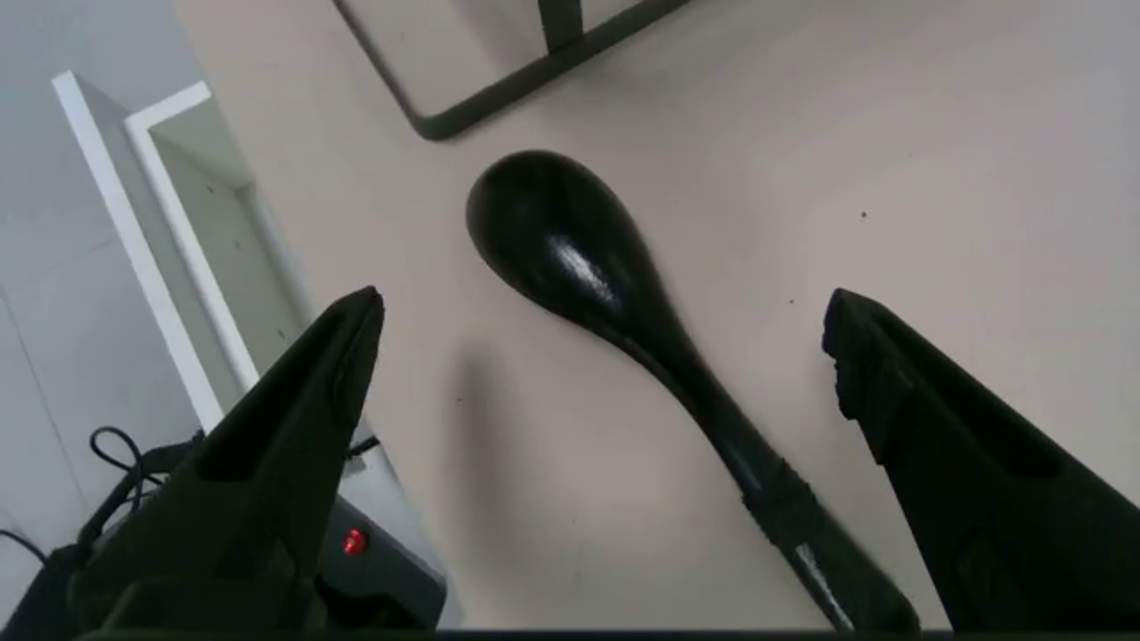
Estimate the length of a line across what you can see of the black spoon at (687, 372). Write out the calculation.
True span ~ 15.8 cm
Opposite edges: (491, 167), (907, 602)
Span in the image = sqrt((907 - 491)**2 + (602 - 167)**2) = 602 px
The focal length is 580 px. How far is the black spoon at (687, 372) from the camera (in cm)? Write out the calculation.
Distance from the camera = focal length * true span / span in the image = 580 * 15.8 / 602 = 15.2 cm
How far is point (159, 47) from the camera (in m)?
1.009
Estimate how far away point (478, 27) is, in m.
0.177
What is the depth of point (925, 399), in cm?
8.9
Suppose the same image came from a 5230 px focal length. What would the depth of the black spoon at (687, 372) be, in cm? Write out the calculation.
Distance from the camera = focal length * true span / span in the image = 5230 * 15.8 / 602 = 137.3 cm
